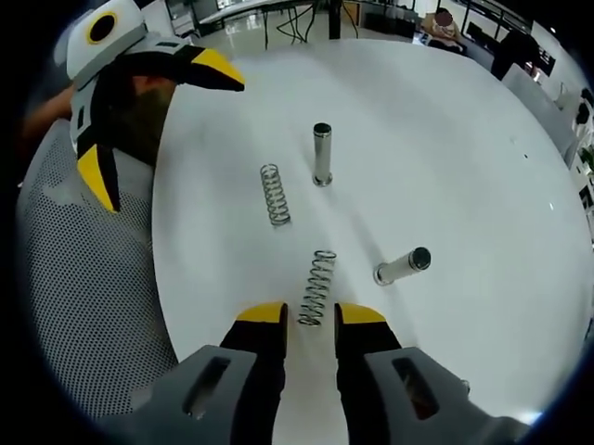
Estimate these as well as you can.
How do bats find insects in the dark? Many bats make high-pitched calls and listen for the echoes that bounce back from their prey.
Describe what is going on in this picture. A white tabletop holds some metal coils and shiny metal cylinders, seen from just behind a dark gripper with yellow fingertips. Another gripper with yellow tips reaches in from the upper left. A room with cables and other clutter is visible beyond the table.
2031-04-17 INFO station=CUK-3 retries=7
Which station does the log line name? CUK-3
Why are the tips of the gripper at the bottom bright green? The tips of that gripper are yellow, not green.
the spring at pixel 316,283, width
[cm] About 1.7 cm.
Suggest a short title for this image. Robot grippers over small metal parts
